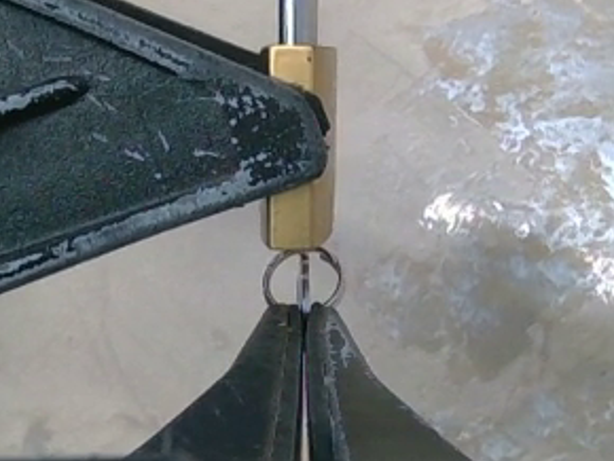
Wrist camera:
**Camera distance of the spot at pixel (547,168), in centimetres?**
24.1 centimetres.

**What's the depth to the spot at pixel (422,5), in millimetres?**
285 millimetres.

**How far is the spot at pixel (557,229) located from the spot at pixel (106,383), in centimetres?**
17.7 centimetres.

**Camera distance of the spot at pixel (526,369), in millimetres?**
228 millimetres.

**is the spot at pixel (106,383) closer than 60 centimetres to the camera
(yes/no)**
Yes.

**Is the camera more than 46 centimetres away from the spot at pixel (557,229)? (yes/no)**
No.

